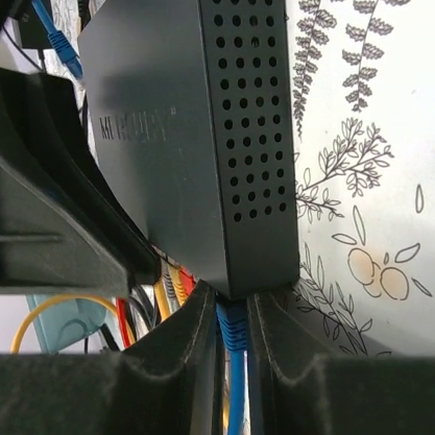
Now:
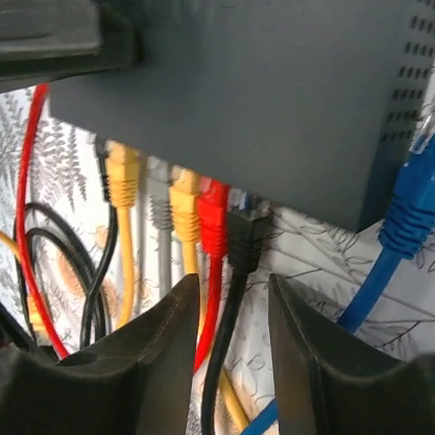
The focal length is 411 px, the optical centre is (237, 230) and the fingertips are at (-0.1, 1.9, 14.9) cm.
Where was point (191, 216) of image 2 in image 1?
[181, 286]
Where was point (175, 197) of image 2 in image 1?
[171, 271]
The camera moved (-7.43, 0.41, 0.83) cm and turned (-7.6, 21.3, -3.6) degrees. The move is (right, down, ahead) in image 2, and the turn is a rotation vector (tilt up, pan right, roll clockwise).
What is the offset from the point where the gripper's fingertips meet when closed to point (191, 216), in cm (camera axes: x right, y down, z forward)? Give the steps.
Match in image 1: (181, 286)
Lens distortion: small
With the camera's turn undone = (181, 286) rotated by (7.6, -21.3, 3.6) degrees = (8, 225)
Disparity in x = 8 − 191 = -183 px
Pixels from centre = 8 − 237 = -229 px
Depth = (focal length × move right − pixels from centre × move ahead) ÷ disparity = (411 × (-7.43) − (-229) × 0.83) ÷ (-183) = (-3053.73 − (-190.07)) ÷ (-183) = -2863.66 ÷ (-183) = 15.6 cm
Right of the camera = (x − centre x) × depth ÷ focal length = (191 − 237) × 15.6 ÷ 411 = -1.7 cm
Down from the camera = (y − centre y) × depth ÷ focal length = (216 − 230) × 15.6 ÷ 411 = -0.5 cm
Offset = (right, down, depth) − fingertips = (-1.7, -0.5, 15.6) − (-0.1, 1.9, 14.9) = (-1.6, -2.4, 0.7) cm
Between the fingers? no
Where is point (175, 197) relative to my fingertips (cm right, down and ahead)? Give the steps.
Match in image 1: (171, 271)
Lens distortion: small
With the camera's turn undone = (171, 271) rotated by (7.6, -21.3, 3.6) degrees = (-5, 208)
Disparity in x = -5 − 175 = -180 px
Pixels from centre = -5 − 237 = -242 px
Depth = (focal length × move right − pixels from centre × move ahead) ÷ disparity = (411 × (-7.43) − (-242) × 0.83) ÷ (-180) = (-3053.73 − (-200.86)) ÷ (-180) = -2852.87 ÷ (-180) = 15.8 cm
Right of the camera = (x − centre x) × depth ÷ focal length = (175 − 237) × 15.8 ÷ 411 = -2.4 cm
Down from the camera = (y − centre y) × depth ÷ focal length = (197 − 230) × 15.8 ÷ 411 = -1.3 cm
Offset = (right, down, depth) − fingertips = (-2.4, -1.3, 15.8) − (-0.1, 1.9, 14.9) = (-2.3, -3.2, 0.9) cm
Between the fingers? no
